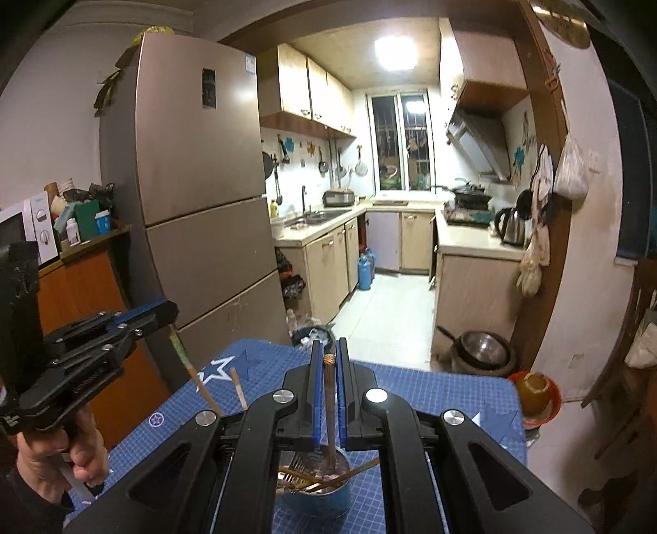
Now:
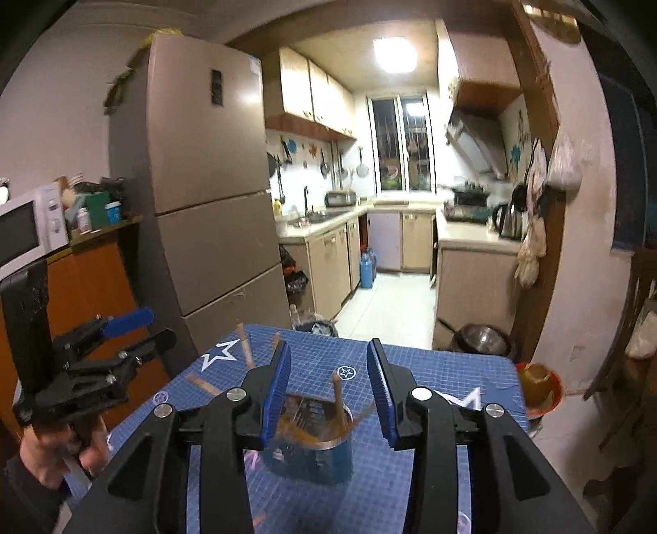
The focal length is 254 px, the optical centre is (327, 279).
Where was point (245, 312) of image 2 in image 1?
[241, 322]
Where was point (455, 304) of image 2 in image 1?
[454, 311]
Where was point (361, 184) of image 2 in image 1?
[359, 183]
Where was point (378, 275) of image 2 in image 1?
[376, 276]
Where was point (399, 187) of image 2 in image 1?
[398, 186]
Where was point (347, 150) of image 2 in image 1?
[346, 149]
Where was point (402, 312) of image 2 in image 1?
[401, 315]
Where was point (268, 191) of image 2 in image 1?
[264, 196]
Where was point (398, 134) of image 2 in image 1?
[398, 132]
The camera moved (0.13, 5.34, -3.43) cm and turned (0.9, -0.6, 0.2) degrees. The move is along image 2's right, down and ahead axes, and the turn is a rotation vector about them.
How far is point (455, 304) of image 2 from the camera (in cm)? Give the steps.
In image 1: (454, 311)
Lens distortion: too large to triangulate
Depth ≈ 131.9 cm
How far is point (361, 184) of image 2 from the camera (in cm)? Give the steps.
In image 1: (359, 183)
Lens distortion: small
Corrected for the turn = (359, 183) rotated by (-0.9, 0.6, -0.2) degrees = (361, 187)
Parallax in y = 187 - 184 = 3 px, too small to triangulate
Depth ≈ 308.8 cm
